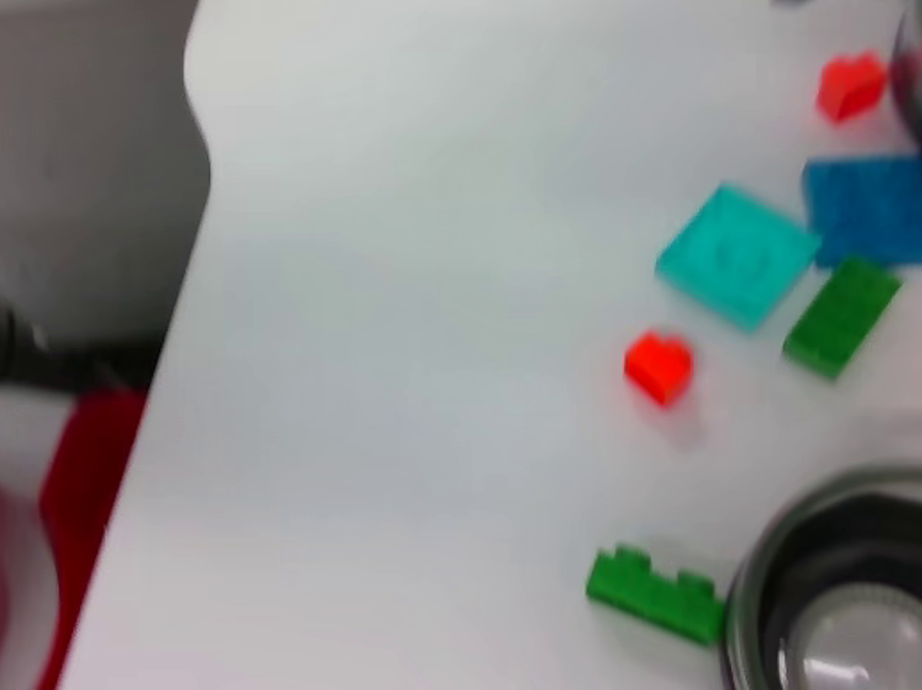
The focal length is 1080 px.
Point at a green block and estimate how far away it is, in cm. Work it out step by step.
Pixel: (860, 289)
Opposite edges: (806, 365), (876, 266)
Span in pixels = √((876 − 806)² + (365 − 266)²) = 121 px
Actual span ≈ 3.3 cm
Distance = focal length × actual span ÷ span in pixels = 1080 × 3.3 ÷ 121 = 29.5 cm
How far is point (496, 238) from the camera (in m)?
0.323
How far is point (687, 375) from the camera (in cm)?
28.2
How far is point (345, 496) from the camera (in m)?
0.293
